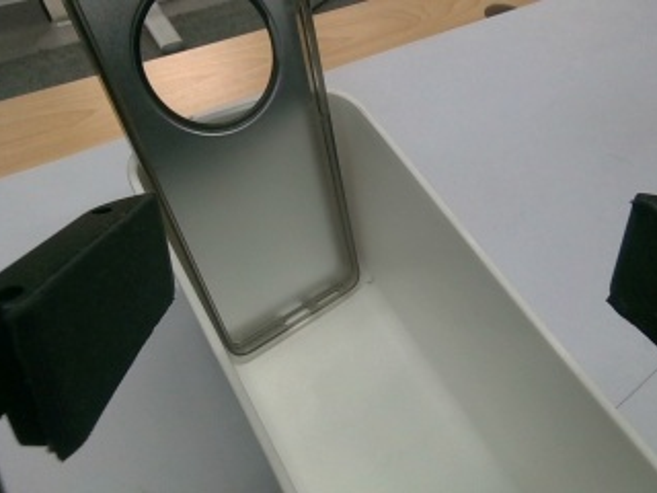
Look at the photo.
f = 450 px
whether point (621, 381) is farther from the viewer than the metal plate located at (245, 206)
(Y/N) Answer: Y.
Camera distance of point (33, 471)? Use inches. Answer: 7.8 inches.
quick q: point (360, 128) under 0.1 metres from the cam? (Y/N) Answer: N.
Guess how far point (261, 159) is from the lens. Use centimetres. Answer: 19.1 centimetres.
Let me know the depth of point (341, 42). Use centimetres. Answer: 40.7 centimetres.
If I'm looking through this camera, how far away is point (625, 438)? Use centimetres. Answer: 12.4 centimetres.
